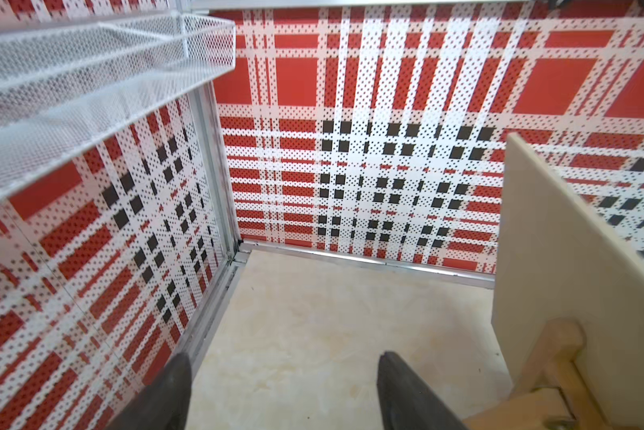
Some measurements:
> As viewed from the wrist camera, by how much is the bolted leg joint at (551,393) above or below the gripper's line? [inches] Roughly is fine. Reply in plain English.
The up/down offset of the bolted leg joint at (551,393) from the tool axis, in the gripper frame, is 5 inches down.
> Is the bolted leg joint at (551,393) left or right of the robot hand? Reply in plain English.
With respect to the fingers, the bolted leg joint at (551,393) is located on the right.
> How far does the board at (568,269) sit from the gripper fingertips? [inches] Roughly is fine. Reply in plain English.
The board at (568,269) sits 9 inches from the gripper's fingertips.
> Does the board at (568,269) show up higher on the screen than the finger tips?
Yes.
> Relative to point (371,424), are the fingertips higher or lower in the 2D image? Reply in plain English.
The fingertips are higher in the 2D image.
